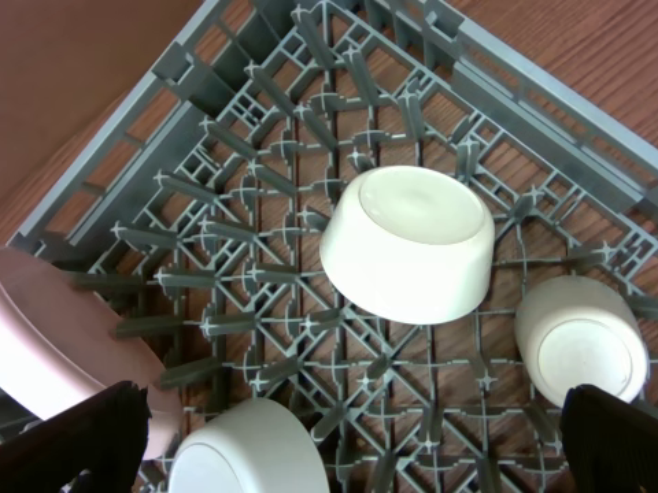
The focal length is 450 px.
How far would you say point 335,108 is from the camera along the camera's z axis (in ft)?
1.310

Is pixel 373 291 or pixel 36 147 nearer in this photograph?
pixel 373 291

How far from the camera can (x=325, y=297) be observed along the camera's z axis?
0.391 m

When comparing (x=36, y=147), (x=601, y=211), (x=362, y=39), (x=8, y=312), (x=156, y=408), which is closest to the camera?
(x=8, y=312)

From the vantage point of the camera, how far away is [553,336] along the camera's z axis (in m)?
0.233

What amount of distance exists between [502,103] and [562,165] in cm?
6.6

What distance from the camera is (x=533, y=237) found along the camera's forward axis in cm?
34.6

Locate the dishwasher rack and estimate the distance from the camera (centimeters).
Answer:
(262, 137), 41.8 centimeters

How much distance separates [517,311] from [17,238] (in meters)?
0.380

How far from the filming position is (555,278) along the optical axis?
30.8cm

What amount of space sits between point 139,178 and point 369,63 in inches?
8.95

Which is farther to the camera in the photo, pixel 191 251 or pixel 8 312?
pixel 191 251

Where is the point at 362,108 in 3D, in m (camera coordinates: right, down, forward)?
(0.031, -0.122, 0.393)

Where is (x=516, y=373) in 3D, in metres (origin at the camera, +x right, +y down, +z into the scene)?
(0.146, 0.099, 0.337)

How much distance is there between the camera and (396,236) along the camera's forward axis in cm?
25.9

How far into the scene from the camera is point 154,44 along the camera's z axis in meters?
0.443

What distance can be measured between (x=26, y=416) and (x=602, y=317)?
495 mm

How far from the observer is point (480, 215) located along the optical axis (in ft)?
0.931
